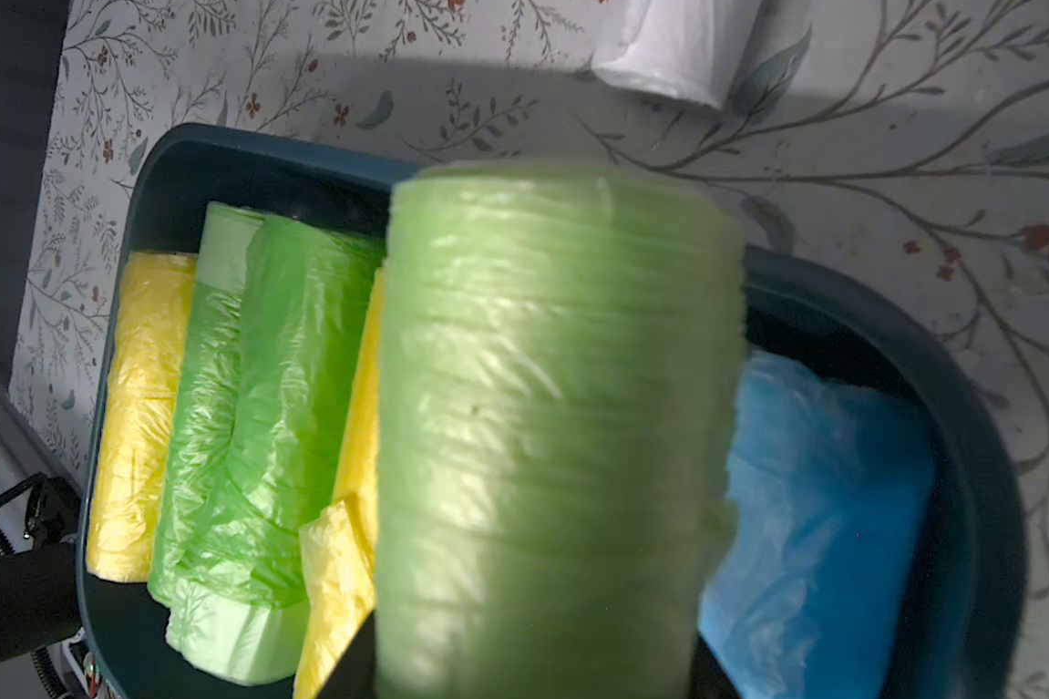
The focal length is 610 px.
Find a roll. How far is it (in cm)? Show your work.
Location: (152, 309)
Endpoints: (112, 580), (160, 254)
Size in pixels = √((160 − 112)² + (580 − 254)²) = 330 px
True size ≈ 13.0 cm
Depth = focal length × true size ÷ size in pixels = 610 × 13.0 ÷ 330 = 24.0 cm
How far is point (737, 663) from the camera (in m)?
0.157
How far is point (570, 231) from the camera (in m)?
0.064
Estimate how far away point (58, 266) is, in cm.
53.3
